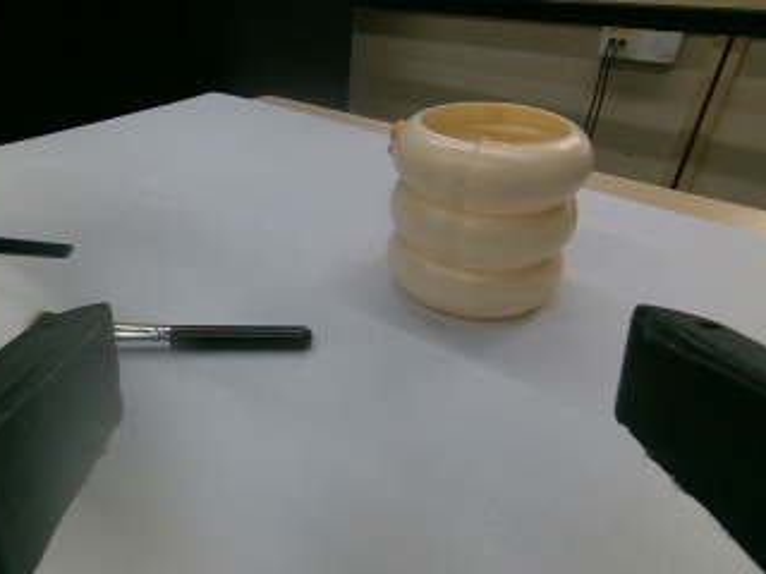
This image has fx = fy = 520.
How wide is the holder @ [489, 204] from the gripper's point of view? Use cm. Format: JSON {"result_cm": 9.5}
